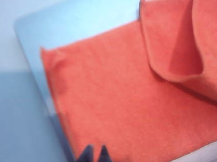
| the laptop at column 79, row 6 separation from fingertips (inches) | 8.0 |
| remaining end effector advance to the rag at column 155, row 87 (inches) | 5.5 |
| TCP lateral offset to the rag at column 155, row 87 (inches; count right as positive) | 1.9 |
